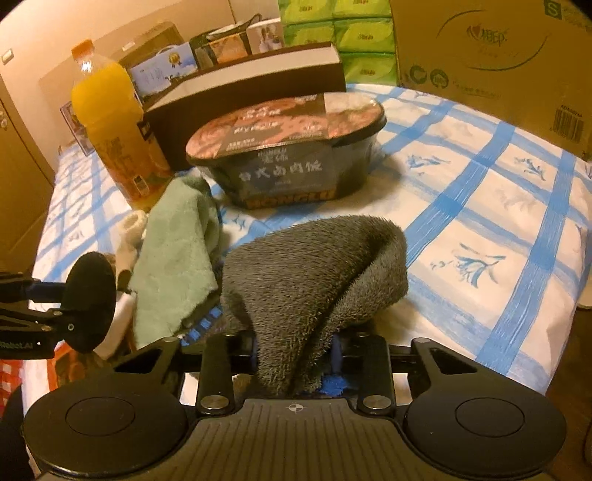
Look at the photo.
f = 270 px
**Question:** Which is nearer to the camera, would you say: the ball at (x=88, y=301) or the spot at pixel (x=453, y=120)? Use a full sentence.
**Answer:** Looking at the ball at (x=88, y=301) and the spot at pixel (x=453, y=120), what sits nearer the lens is the ball at (x=88, y=301).

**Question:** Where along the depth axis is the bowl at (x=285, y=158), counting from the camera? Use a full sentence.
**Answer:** From where the picture was taken, the bowl at (x=285, y=158) is about 23.8 cm away.

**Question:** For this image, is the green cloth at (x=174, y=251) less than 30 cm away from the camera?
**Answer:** yes

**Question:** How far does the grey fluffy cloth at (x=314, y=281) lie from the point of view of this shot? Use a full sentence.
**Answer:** The grey fluffy cloth at (x=314, y=281) lies at roughly 11.1 cm from the camera.

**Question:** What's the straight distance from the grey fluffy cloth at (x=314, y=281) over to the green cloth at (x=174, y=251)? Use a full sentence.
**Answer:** The grey fluffy cloth at (x=314, y=281) and the green cloth at (x=174, y=251) are 15.1 cm apart.

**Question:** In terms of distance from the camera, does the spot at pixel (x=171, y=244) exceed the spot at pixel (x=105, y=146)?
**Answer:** no

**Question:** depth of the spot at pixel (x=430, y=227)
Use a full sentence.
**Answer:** The camera is separated from the spot at pixel (x=430, y=227) by 23.9 cm.

